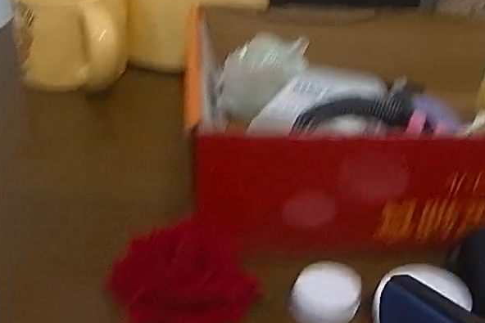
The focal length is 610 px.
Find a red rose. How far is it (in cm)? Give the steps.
Location: (179, 283)
Edge pixels: (127, 314), (235, 253)
Size in the image = sqrt((235 - 127)^2 + (314 - 253)^2) = 124 px
Actual size: about 5.1 cm
Distance = focal length * actual size / size in the image = 610 * 5.1 / 124 = 25.1 cm
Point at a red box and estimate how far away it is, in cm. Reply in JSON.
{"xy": [302, 195], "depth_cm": 26.8}
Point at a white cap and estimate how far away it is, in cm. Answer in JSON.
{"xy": [324, 293], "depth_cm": 25.1}
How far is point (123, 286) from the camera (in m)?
0.245
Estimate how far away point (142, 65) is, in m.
0.538
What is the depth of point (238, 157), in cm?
26.0
